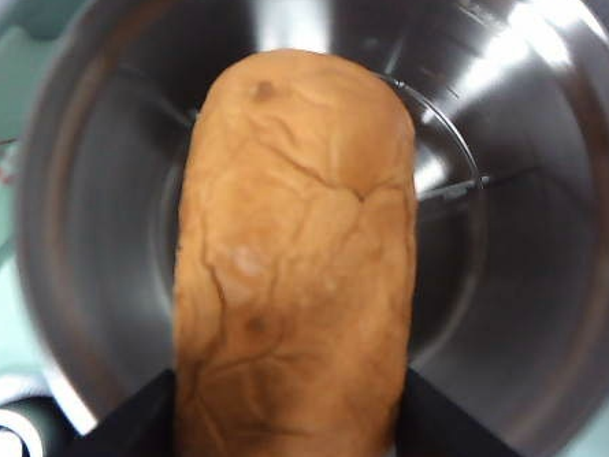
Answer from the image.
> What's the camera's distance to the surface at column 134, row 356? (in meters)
~0.159 m
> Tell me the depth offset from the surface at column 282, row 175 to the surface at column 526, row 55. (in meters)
~0.054 m
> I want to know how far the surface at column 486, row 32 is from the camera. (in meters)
~0.166 m
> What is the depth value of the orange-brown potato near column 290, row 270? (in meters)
~0.103 m
